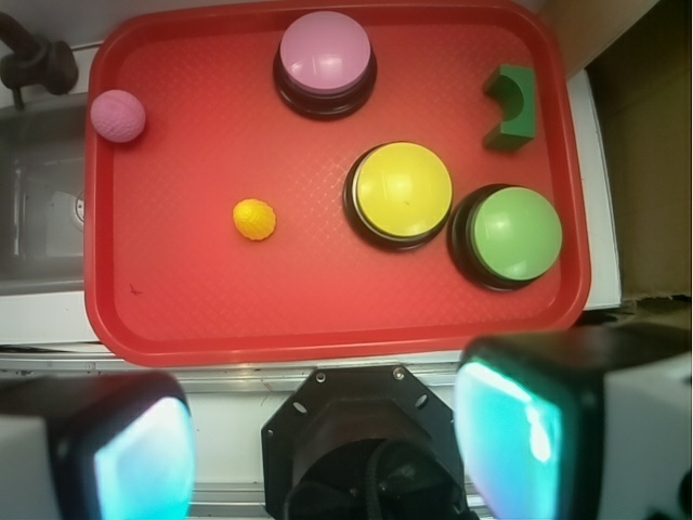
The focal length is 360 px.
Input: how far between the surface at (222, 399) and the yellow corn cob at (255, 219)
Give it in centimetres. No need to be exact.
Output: 15 centimetres
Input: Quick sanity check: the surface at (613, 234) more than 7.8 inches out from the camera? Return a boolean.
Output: True
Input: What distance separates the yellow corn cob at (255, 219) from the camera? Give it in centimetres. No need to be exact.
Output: 27 centimetres
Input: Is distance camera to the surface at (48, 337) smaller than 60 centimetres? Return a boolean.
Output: True
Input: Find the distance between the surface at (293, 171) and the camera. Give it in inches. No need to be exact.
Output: 12 inches
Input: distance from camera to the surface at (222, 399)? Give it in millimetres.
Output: 294 millimetres
